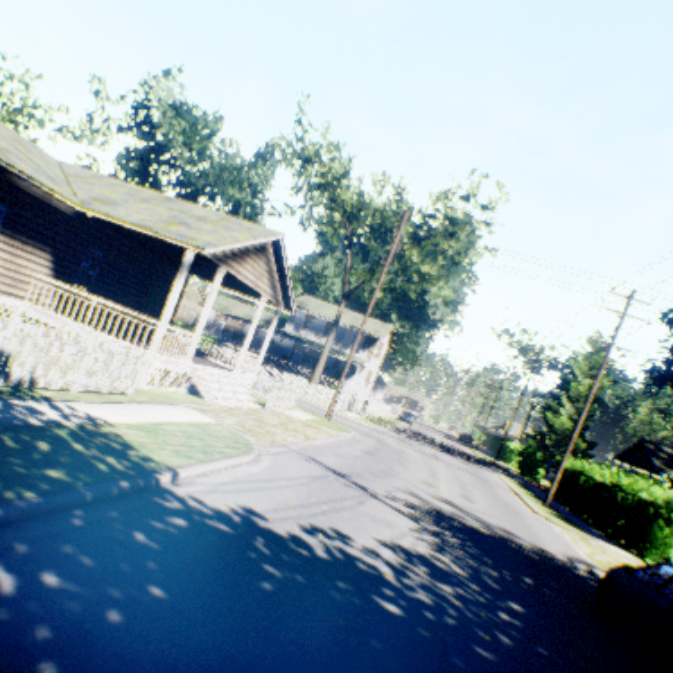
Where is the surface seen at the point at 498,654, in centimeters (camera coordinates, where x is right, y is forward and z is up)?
(194, 697, -390)

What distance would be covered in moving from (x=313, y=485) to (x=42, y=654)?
9.31m

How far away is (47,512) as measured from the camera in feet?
18.6

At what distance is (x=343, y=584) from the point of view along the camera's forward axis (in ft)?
23.6

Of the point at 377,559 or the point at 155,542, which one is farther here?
the point at 377,559

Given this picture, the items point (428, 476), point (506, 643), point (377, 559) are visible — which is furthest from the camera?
point (428, 476)

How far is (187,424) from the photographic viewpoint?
43.8ft

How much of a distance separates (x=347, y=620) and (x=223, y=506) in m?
2.98

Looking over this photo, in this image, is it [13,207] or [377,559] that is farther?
[13,207]

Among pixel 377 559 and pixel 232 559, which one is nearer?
pixel 232 559

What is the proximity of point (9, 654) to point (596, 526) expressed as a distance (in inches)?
1236

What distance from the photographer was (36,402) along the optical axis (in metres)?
9.66

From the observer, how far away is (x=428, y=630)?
679 centimetres

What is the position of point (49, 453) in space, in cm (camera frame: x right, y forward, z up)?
(-387, 726, -157)

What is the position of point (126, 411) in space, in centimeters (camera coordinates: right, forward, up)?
(-460, 1198, -165)

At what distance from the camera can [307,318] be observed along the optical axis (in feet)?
209

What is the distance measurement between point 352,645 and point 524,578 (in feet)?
24.3

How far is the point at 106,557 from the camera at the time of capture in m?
5.27

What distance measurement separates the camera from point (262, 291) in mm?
23596

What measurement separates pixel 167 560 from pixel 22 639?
2.22 m

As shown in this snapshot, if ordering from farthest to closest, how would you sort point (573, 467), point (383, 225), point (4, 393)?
1. point (383, 225)
2. point (573, 467)
3. point (4, 393)

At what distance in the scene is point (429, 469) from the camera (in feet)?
88.3

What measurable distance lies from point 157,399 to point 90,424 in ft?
20.7
